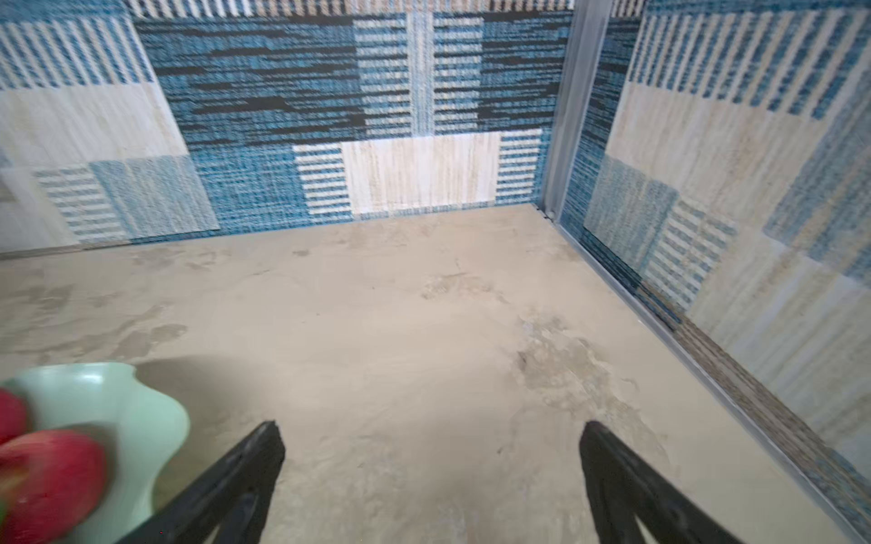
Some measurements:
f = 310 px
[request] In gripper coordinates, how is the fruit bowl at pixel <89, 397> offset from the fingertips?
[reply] Move 227 mm to the left, 77 mm down and 87 mm forward.
